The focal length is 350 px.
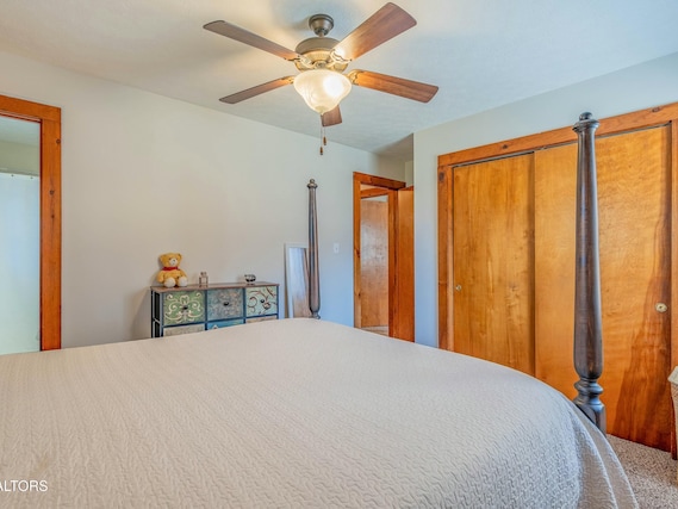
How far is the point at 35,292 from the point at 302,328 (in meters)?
2.60

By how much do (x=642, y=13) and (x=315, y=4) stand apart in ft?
5.37

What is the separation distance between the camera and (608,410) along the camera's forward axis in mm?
2414

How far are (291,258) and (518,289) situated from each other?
6.54ft

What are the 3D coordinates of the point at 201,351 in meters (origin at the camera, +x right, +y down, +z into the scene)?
(-0.59, 0.41, 1.47)

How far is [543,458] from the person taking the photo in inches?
34.4

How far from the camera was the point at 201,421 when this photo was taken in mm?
844

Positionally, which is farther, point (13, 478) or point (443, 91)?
point (443, 91)

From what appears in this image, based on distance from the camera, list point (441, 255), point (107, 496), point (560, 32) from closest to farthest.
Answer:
point (107, 496), point (560, 32), point (441, 255)

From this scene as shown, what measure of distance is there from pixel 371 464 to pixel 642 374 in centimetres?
248

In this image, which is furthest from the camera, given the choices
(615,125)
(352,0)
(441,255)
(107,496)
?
(441,255)

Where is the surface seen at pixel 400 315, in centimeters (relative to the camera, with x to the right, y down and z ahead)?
(76, 75, 439)

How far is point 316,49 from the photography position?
1.69 metres

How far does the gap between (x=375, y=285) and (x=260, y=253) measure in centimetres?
285

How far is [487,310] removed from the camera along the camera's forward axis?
306 cm

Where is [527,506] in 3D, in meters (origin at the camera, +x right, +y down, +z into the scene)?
(0.42, 0.56, 0.80)

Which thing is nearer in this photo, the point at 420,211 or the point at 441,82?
the point at 441,82

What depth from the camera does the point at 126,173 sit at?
246 cm

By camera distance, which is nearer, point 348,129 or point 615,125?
point 615,125

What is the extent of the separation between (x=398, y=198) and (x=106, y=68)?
332 centimetres

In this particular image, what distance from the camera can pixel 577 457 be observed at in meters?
1.00

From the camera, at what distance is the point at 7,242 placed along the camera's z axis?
9.20 ft

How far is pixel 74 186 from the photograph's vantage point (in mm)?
2256
